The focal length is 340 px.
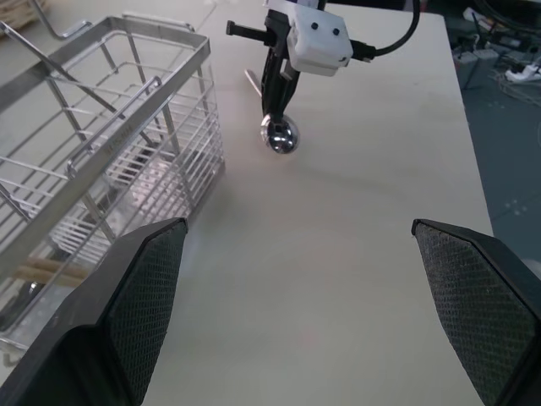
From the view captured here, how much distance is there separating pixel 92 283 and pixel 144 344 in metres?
0.017

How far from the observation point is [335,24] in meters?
0.262

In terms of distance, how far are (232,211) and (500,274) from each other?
0.833ft

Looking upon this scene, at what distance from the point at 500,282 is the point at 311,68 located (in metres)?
0.241

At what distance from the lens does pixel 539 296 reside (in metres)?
0.060

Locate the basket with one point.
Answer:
[127, 161]

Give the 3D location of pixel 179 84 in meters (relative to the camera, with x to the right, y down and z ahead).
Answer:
(-0.059, -0.078, 0.213)

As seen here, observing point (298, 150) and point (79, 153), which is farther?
point (298, 150)

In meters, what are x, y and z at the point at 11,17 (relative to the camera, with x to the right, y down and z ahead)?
(-0.376, -0.273, 0.476)

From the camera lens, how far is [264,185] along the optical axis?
0.325 m

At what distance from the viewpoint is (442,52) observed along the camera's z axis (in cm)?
49.4

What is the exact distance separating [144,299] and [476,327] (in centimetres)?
7.2

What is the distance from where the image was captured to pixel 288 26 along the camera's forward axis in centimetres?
27.2

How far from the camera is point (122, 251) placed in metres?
0.073

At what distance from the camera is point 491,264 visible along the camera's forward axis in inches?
2.68

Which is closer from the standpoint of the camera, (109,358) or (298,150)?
(109,358)

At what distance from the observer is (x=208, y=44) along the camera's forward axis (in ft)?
0.745

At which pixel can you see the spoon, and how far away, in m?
(280, 136), 0.345 m

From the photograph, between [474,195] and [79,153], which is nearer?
[79,153]
